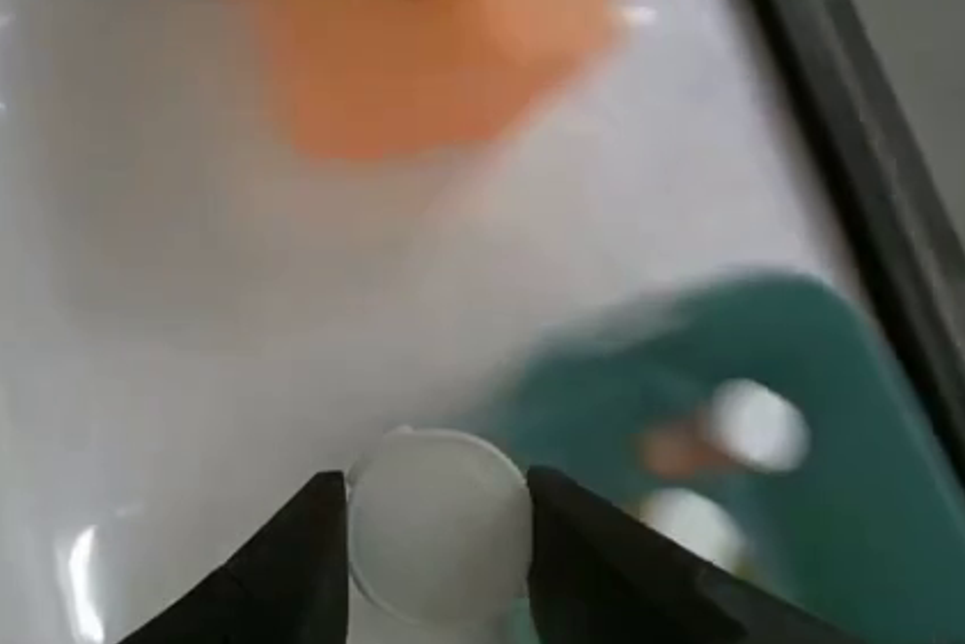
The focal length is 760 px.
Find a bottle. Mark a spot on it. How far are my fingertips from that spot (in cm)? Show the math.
Where the fingertips would meet: pixel (446, 510), depth ≈ 10.9 cm
Bottle: pixel (438, 525), depth ≈ 10.0 cm
Forward = object depth - fingertip depth = 10.0 - 10.9 = -0.9 cm
Right of the fingertips ≈ -0.2 cm
Down from the fingertips ≈ 0.1 cm
Total distance = sqrt(forward^2 + right^2 + down^2) = sqrt((-0.9)^2 + (-0.2)^2 + 0.1^2) = 0.9 cm
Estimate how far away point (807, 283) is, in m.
0.229
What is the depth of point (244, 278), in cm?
28.8
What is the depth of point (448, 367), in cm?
29.6
